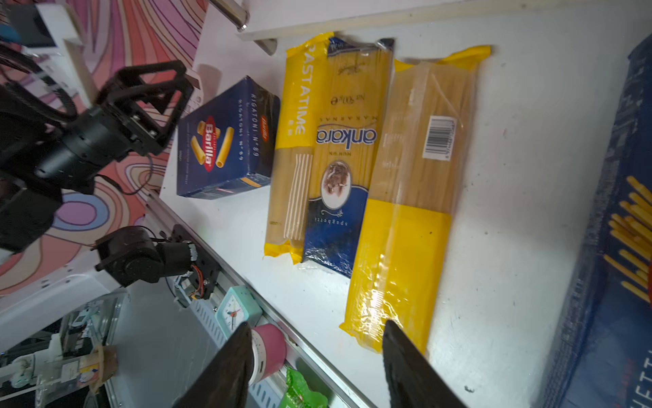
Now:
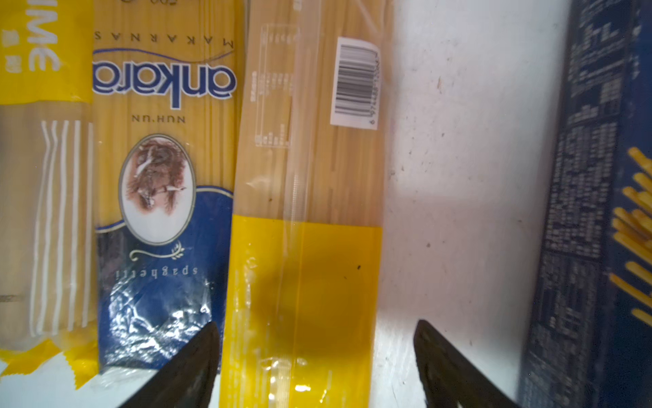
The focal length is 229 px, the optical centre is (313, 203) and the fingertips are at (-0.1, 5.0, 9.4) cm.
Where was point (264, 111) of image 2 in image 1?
[388, 151]
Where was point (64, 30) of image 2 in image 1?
[308, 118]
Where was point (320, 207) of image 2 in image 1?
[412, 199]
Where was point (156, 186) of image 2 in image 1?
[335, 183]
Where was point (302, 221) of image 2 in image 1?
[401, 204]
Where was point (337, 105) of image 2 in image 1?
[426, 148]
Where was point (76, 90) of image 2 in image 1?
[309, 141]
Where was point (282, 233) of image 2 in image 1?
[390, 209]
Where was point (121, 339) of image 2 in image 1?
[311, 248]
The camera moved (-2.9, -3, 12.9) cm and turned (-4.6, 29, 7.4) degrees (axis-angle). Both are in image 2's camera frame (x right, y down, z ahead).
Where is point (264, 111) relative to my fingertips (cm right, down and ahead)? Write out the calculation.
In image 1: (388, 151)
Lens distortion: small
With the camera's turn undone = (388, 151) rotated by (4.6, -29, -7.4) degrees = (261, 131)
Disparity in y = 131 − 111 = 20 px
Pixels from centre = 131 − 203 = -72 px
Depth = (focal length × move down − pixels from centre × move ahead) ÷ disparity = (229 × (-3) − (-72) × 12.9) ÷ 20 = (-687 − (-928.8)) ÷ 20 = 241.8 ÷ 20 = 12.1 cm
Right of the camera ≈ -2.6 cm
Down from the camera ≈ -4.6 cm
Offset = (right, down, depth) − fingertips = (-2.6, -4.6, 12.1) − (-0.1, 5.0, 9.4) = (-2.5, -9.6, 2.7) cm
Is that point where the fingertips would close? no
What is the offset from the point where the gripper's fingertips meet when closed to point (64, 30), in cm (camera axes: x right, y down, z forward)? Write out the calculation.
In image 1: (308, 118)
Lens distortion: small
With the camera's turn undone = (308, 118) rotated by (4.6, -29, -7.4) degrees = (161, 89)
Disparity in x = 161 − 64 = 97 px
Pixels from centre = 161 − 313 = -152 px
Depth = (focal length × move right − pixels from centre × move ahead) ÷ disparity = (229 × (-2.9) − (-152) × 12.9) ÷ 97 = (-664.1 − (-1960.8)) ÷ 97 = 1296.7 ÷ 97 = 13.4 cm
Right of the camera ≈ -14.6 cm
Down from the camera ≈ -9.5 cm
Offset = (right, down, depth) − fingertips = (-14.6, -9.5, 13.4) − (-0.1, 5.0, 9.4) = (-14.5, -14.5, 4.0) cm
Is that point where the fingertips would close? no
